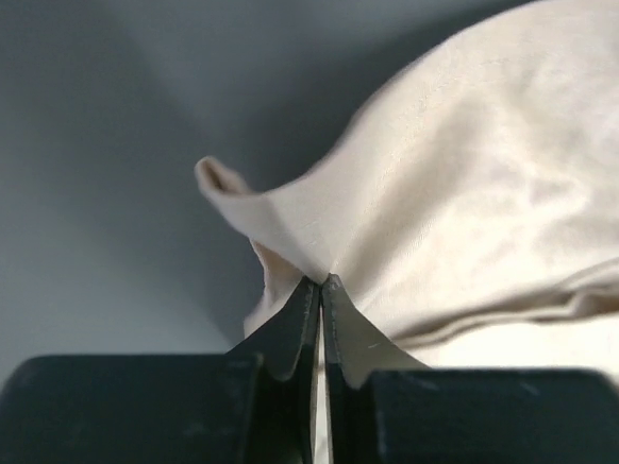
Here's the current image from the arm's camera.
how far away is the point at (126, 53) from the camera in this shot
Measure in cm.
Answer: 12.5 cm
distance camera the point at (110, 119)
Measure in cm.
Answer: 13.6 cm
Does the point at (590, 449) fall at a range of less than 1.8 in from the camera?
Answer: yes
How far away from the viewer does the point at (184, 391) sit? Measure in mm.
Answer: 33 mm
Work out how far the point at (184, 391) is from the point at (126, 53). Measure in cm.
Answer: 12.2 cm
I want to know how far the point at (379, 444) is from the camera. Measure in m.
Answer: 0.031 m
